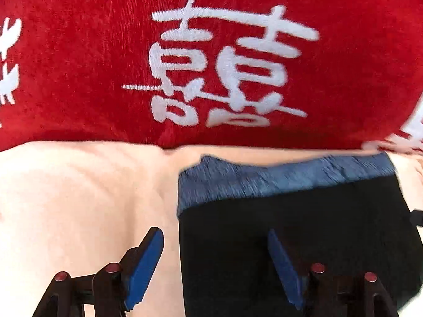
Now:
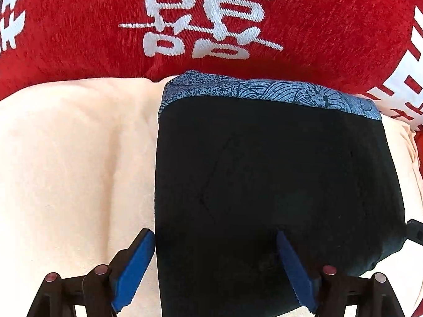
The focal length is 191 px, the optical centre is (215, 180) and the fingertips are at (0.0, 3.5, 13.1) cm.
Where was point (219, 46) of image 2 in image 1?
[236, 116]
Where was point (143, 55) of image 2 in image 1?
[152, 120]
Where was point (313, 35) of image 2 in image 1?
[338, 98]
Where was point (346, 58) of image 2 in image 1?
[369, 115]
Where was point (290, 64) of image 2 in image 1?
[314, 130]
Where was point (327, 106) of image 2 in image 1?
[345, 180]
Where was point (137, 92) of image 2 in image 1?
[149, 163]
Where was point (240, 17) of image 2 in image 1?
[259, 81]
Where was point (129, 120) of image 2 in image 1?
[143, 192]
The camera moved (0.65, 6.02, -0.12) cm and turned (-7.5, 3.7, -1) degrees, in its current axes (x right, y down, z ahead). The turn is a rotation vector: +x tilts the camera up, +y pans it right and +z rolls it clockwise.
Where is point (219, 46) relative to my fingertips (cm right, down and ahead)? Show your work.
Same point in image 1: (236, 116)
Lens distortion: too large to triangulate
Depth by eye ≈ 17.1 cm
Right of the camera ≈ 0.4 cm
Down from the camera ≈ -14.5 cm
From the fingertips = (right, down, depth) − fingertips = (0.4, -14.5, 17.1) − (0.0, 3.5, 13.1) = (0.4, -18.0, 4.0) cm
Between the fingers? no
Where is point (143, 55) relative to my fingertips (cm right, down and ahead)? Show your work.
Same point in image 1: (152, 120)
Lens distortion: too large to triangulate
Depth by eye ≈ 18.9 cm
Right of the camera ≈ -9.1 cm
Down from the camera ≈ -15.6 cm
From the fingertips = (right, down, depth) − fingertips = (-9.1, -15.6, 18.9) − (0.0, 3.5, 13.1) = (-9.1, -19.1, 5.8) cm
Between the fingers? no
